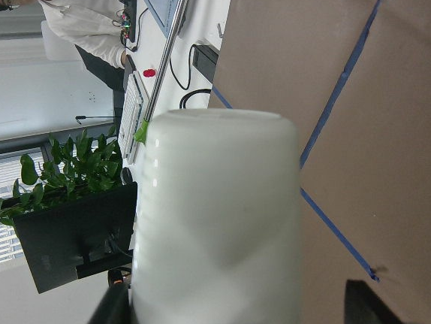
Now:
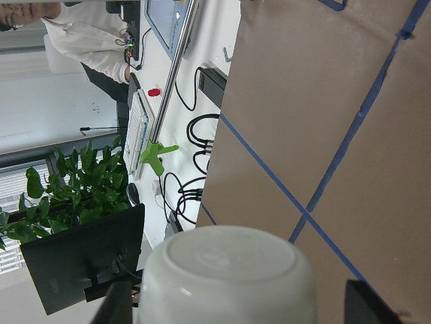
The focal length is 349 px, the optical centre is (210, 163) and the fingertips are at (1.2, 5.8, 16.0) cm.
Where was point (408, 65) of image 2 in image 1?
[388, 22]
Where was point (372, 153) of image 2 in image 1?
[354, 113]
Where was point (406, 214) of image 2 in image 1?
[385, 171]
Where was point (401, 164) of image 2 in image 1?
[380, 122]
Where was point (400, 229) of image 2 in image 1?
[379, 187]
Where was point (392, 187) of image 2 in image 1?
[372, 146]
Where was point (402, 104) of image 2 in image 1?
[383, 61]
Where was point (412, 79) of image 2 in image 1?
[392, 36]
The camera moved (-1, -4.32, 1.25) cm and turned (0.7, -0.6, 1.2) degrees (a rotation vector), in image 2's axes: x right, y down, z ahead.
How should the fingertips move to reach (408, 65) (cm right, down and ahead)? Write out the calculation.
Same point in image 1: (388, 22)
Lens distortion: small
Corrected for the turn = (388, 22) rotated by (-0.7, 0.6, -1.2) degrees = (389, 22)
Disparity in y = 22 − 65 = -43 px
Pixels from centre = 22 − 163 = -141 px
Depth = (focal length × move down − pixels from centre × move ahead) / disparity = (349 × (-4.32) − (-141) × 1.25) / (-43) = (-1507.68 − (-176.25)) / (-43) = -1331.43 / (-43) = 31.0 cm
Right of the camera = (x − centre x) × depth / focal length = (408 − 210) × 31.0 / 349 = 17.6 cm
Down from the camera = (y − centre y) × depth / focal length = (65 − 163) × 31.0 / 349 = -8.7 cm
Offset = (right, down, depth) − fingertips = (17.6, -8.7, 31.0) − (1.2, 5.8, 16.0) = (16.4, -14.5, 15.0) cm
Would the fingertips close on that exact spot? no
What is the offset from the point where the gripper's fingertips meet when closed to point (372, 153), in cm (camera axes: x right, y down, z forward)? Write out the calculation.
Same point in image 1: (354, 113)
Lens distortion: small
Corrected for the turn = (354, 113) rotated by (-0.7, 0.6, -1.2) degrees = (357, 114)
Disparity in y = 114 − 153 = -39 px
Pixels from centre = 114 − 163 = -49 px
Depth = (focal length × move down − pixels from centre × move ahead) / disparity = (349 × (-4.32) − (-49) × 1.25) / (-39) = (-1507.68 − (-61.25)) / (-39) = -1446.43 / (-39) = 37.1 cm
Right of the camera = (x − centre x) × depth / focal length = (372 − 210) × 37.1 / 349 = 17.2 cm
Down from the camera = (y − centre y) × depth / focal length = (153 − 163) × 37.1 / 349 = -1.1 cm
Offset = (right, down, depth) − fingertips = (17.2, -1.1, 37.1) − (1.2, 5.8, 16.0) = (16.0, -6.9, 21.1) cm
Would the fingertips close on that exact spot? no
